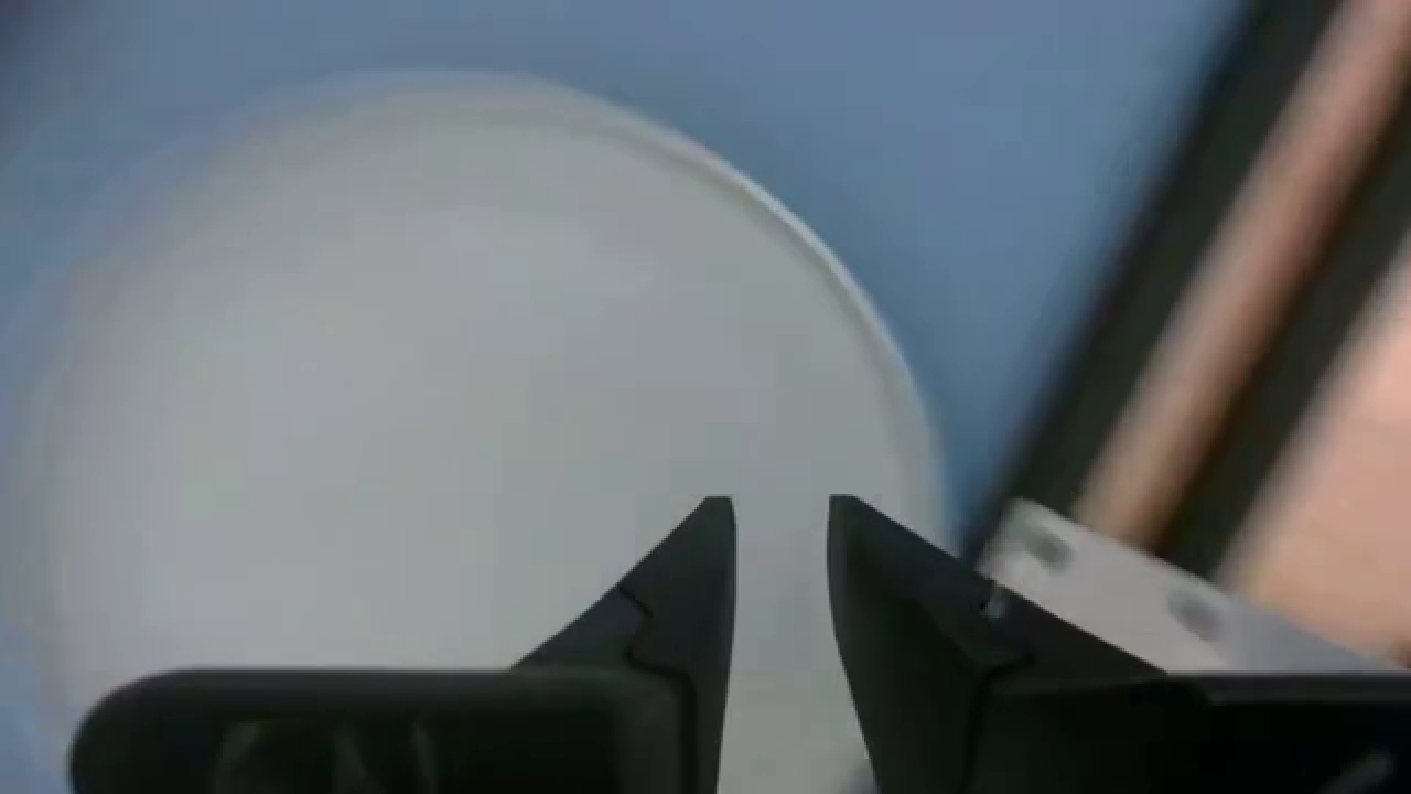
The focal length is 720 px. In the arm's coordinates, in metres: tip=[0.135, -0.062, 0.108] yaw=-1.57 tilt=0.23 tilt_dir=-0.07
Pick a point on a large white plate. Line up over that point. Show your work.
Large white plate: at (442, 398)
Spot straight below the gripper: (739, 411)
Gap right in the image ≈ -0.091 m
Gap up in the image ≈ 0.005 m
Image right, in the arm's axes = (cos(yaw), sin(yaw)) = (cos(-1.57), sin(-1.57)) = (0.001, -1.000)
Image up, in the arm's axes = (-sin(yaw), cos(yaw)) = (1.000, 0.001)
Move = gap right × image right + gap up × image up = -0.091 × (0.001, -1.000) + 0.005 × (1.000, 0.001) = (0.005, 0.091) m
New position = tip + move = (0.135, -0.062) + (0.005, 0.091) = (0.140, 0.029) m
Distance to move = √(0.005² + 0.091²) = 0.091 m
Lined up before the move (within 0.02 m)? 0.091 ≥ 0.02, so no
